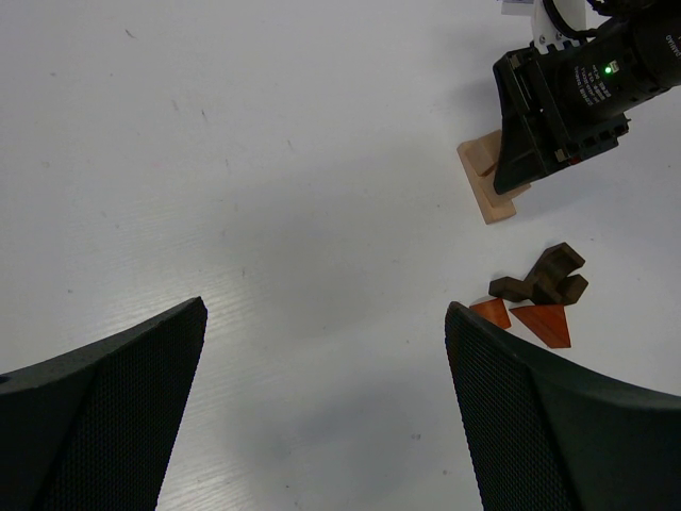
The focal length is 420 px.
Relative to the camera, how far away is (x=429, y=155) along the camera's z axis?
1.439 ft

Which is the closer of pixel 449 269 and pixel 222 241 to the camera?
pixel 222 241

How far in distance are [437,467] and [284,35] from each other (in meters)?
0.451

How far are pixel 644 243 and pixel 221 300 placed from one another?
0.467 metres

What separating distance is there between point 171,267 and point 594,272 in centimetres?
43.1

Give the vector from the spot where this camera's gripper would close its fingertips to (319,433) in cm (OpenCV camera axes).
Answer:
(-1.0, 13.2, 20.5)

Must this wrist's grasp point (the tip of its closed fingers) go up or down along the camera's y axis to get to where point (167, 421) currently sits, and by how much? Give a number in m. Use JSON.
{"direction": "down", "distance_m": 0.029}

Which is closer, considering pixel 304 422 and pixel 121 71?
pixel 304 422

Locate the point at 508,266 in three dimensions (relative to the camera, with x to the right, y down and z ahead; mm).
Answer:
(174, 9, 428)

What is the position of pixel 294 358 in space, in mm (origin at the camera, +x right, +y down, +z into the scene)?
(-39, 87, 365)

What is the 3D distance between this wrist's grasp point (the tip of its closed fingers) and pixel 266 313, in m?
0.229

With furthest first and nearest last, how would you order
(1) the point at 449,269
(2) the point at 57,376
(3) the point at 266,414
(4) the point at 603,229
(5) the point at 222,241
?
(4) the point at 603,229 > (1) the point at 449,269 > (5) the point at 222,241 > (3) the point at 266,414 > (2) the point at 57,376

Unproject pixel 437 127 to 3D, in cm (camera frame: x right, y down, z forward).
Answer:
(10.7, -14.2, 44.9)

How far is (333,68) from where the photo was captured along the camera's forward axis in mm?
440

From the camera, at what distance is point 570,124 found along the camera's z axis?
0.309 metres

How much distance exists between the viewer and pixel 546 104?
31.1 centimetres

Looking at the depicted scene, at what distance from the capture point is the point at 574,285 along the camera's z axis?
1.325 ft

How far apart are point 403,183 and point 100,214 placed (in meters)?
0.284

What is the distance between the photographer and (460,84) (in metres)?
0.468

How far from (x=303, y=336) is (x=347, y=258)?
8.4cm

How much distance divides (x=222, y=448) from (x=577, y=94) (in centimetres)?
38.3

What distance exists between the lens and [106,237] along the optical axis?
35.5 cm

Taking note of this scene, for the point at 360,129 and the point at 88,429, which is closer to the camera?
the point at 88,429

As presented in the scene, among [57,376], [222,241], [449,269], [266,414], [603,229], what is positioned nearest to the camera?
[57,376]

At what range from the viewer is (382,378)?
376 mm

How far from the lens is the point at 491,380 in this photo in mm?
103

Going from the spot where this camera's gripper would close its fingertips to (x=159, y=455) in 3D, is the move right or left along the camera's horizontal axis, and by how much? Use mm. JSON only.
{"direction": "left", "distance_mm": 43}
